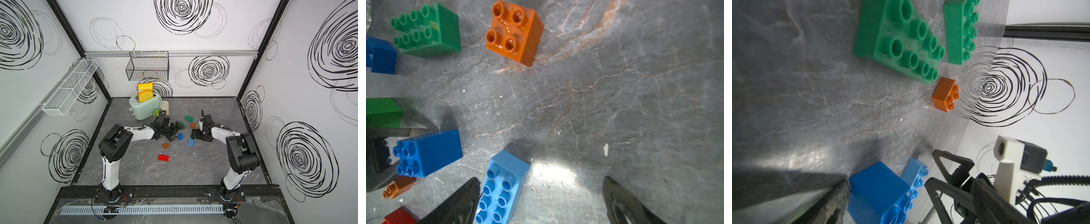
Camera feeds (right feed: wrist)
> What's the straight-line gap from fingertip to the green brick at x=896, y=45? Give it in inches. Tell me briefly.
The green brick at x=896, y=45 sits 3.5 inches from the gripper's fingertips.
